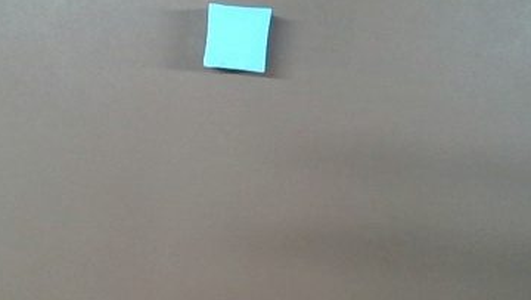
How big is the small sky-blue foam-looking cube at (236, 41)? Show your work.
Actual size ≈ 6.3 cm
Endpoints: (234, 69), (240, 5)
Size in the image = √((240 - 234)² + (69 - 5)²) = 64 px
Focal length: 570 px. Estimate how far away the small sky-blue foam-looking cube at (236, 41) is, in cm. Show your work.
Depth = focal length × actual size / size in the image = 570 × 6.3 / 64 = 56.1 cm
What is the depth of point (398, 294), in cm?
65.8
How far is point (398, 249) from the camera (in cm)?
64.6
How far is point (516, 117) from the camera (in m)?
0.609
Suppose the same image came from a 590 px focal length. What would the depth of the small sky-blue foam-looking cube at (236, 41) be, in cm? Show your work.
Depth = focal length × actual size / size in the image = 590 × 6.3 / 64 = 58.1 cm
